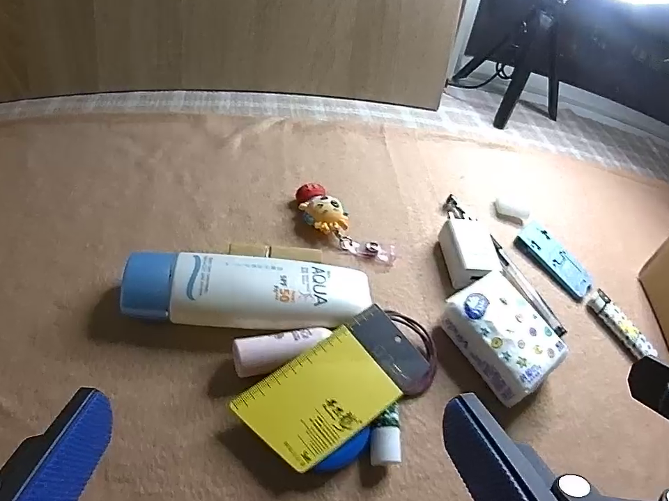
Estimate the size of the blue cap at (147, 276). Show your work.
True span: about 3.9 cm
Opposite edges: (142, 319), (151, 252)
Span in pixels = sqrt((151 - 142)^2 + (319 - 252)^2) = 68 px
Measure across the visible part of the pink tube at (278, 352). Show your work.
True span: about 4.4 cm
Opposite edges: (232, 359), (314, 347)
Span in pixels = sqrt((314 - 232)^2 + (359 - 347)^2) = 83 px
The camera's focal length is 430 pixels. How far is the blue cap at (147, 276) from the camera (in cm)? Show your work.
Distance = focal length * true span / span in pixels = 430 * 3.9 / 68 = 24.7 cm
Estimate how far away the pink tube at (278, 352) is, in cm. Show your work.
Distance = focal length * true span / span in pixels = 430 * 4.4 / 83 = 22.8 cm
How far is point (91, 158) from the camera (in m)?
0.342
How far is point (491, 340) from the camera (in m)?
0.224
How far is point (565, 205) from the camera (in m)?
0.358
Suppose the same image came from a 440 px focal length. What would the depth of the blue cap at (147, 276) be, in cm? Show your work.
Distance = focal length * true span / span in pixels = 440 * 3.9 / 68 = 25.2 cm
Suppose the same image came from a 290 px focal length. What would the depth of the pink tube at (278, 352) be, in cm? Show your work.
Distance = focal length * true span / span in pixels = 290 * 4.4 / 83 = 15.4 cm
